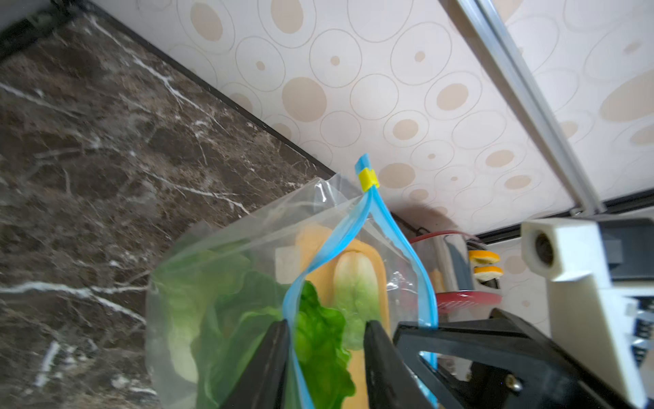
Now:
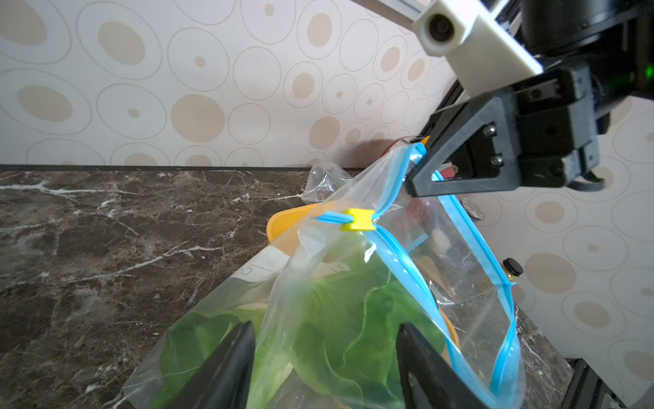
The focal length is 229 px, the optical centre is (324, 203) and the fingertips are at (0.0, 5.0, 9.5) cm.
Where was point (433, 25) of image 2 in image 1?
[539, 241]
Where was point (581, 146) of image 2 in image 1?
out of view
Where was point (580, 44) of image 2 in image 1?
out of view
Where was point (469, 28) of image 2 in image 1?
[573, 275]
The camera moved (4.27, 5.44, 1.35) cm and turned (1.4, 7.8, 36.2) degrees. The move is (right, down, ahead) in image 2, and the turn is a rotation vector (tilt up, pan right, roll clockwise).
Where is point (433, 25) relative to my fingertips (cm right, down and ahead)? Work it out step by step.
Same point in image 1: (539, 241)
Lens distortion: small, but non-square pixels can throw off triangulation
Estimated depth ≈ 16.1 cm
Right of the camera ≈ 7.7 cm
Down from the camera ≈ -11.8 cm
Offset = (right, down, depth) - fingertips = (7.7, -11.8, 16.1) - (0.0, 5.0, 9.5) = (7.7, -16.8, 6.6) cm
Between the fingers? no
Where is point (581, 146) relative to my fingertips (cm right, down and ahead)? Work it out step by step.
Same point in image 1: out of view, so can't triangulate
Estimated depth ≈ 14.1 cm
Right of the camera ≈ 15.9 cm
Down from the camera ≈ -3.3 cm
Offset = (right, down, depth) - fingertips = (15.9, -3.3, 14.1) - (0.0, 5.0, 9.5) = (15.9, -8.3, 4.6) cm
Between the fingers? no
